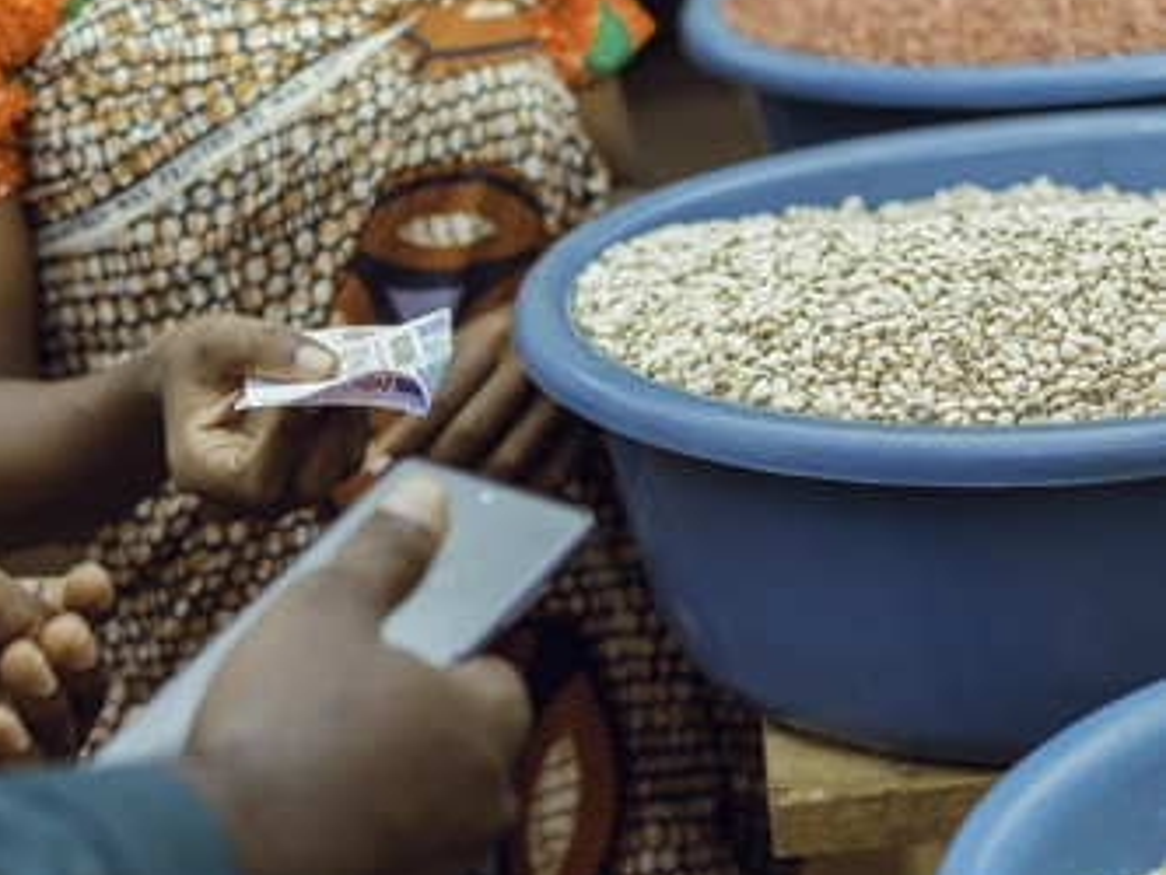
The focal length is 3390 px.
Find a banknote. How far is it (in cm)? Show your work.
Pixel: (372, 369)
Opposite edges: (236, 404), (453, 344)
Size in the image = √((453 - 236)² + (404 - 344)²) = 225 px
Physical size ≈ 10.5 cm
Depth = focal length · physical size / size in the image = 3390 · 10.5 / 225 = 158.2 cm
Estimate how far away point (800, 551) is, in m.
1.622
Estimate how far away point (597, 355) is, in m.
1.727
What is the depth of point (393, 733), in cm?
131.4
